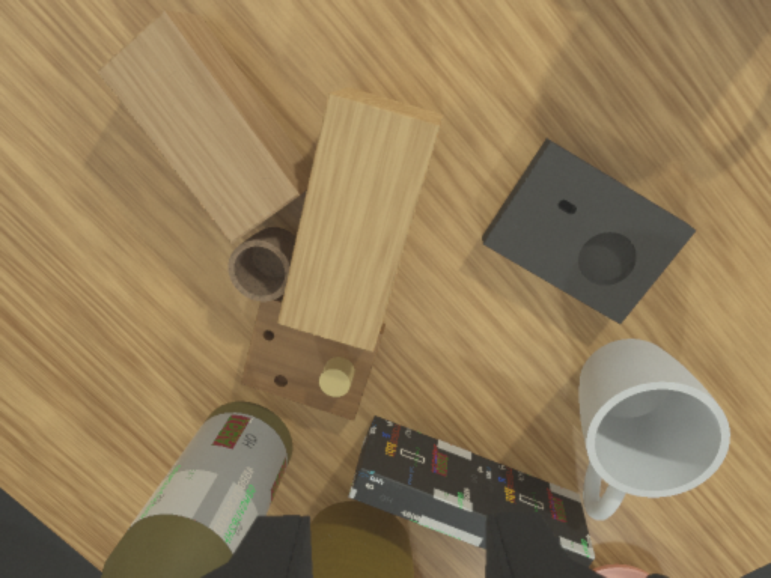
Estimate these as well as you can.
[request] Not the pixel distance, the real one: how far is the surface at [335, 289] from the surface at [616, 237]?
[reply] 16.2 centimetres.
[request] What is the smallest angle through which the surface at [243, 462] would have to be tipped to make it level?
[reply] 90°.
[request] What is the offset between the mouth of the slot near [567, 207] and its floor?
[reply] 1.0 centimetres.
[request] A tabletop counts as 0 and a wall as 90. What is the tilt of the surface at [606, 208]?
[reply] 0°.
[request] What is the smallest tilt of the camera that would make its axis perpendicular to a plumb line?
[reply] 68°.
